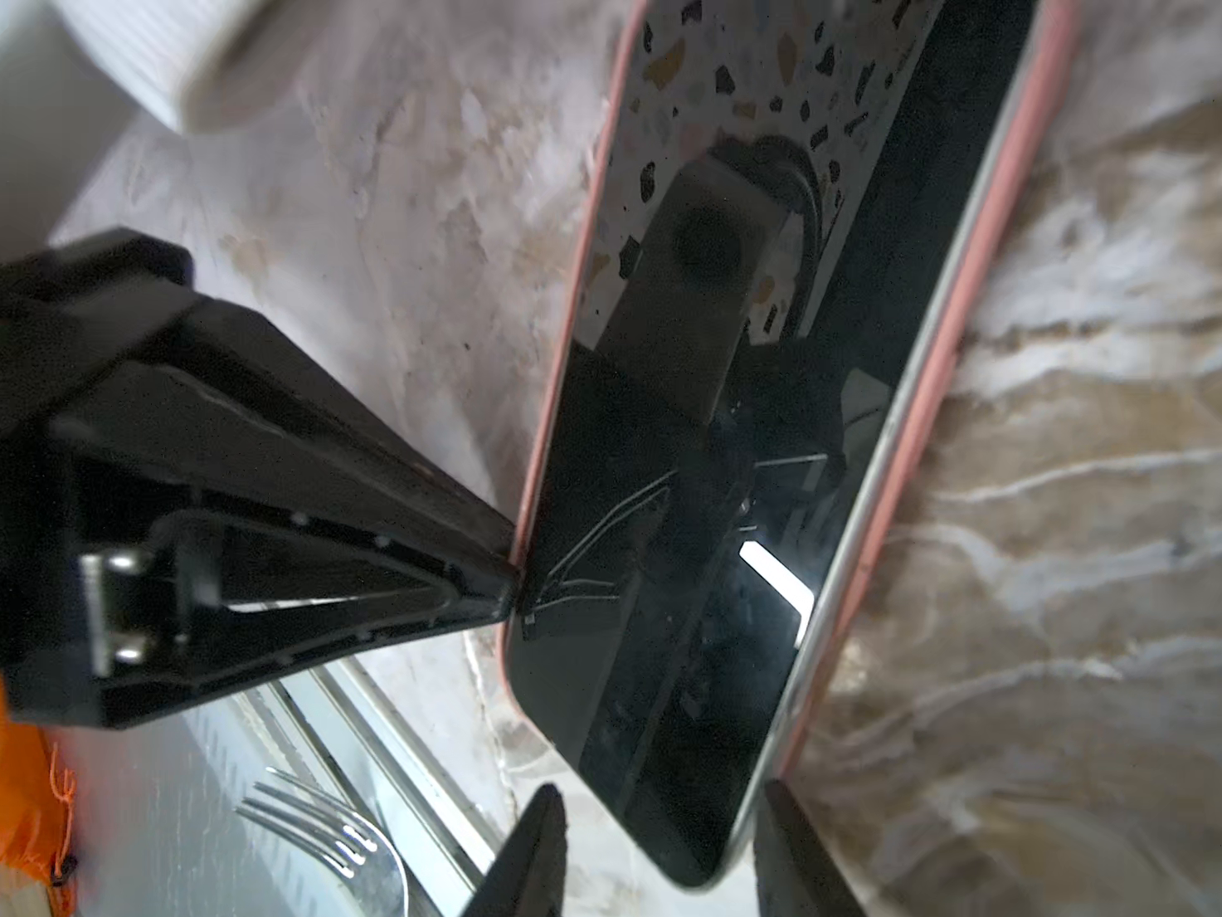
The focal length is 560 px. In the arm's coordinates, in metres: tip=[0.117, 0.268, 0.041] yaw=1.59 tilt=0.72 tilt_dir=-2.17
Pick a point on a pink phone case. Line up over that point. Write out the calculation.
Pink phone case: at (1046, 60)
Going straight down, the gripper lands at: (698, 774)
Offset right in the picture: about 0.050 m
Offset up in the picture: about 0.103 m
Picture right, in the arm's axes = (cos(yaw), sin(yaw)) = (cos(1.59), sin(1.59)) = (-0.019, 1.000)
Picture up, in the arm's axes = (-sin(yaw), cos(yaw)) = (-1.000, -0.019)
Move = offset right * picture right + offset up * picture up = 0.050 * (-0.019, 1.000) + 0.103 * (-1.000, -0.019) = (-0.104, 0.048) m
New position = tip + move = (0.117, 0.268) + (-0.104, 0.048) = (0.013, 0.316) m
Length of the move = sqrt((-0.104)^2 + 0.048^2) = 0.115 m
Already lined up (within 0.02 m)? 0.115 >= 0.02, so no
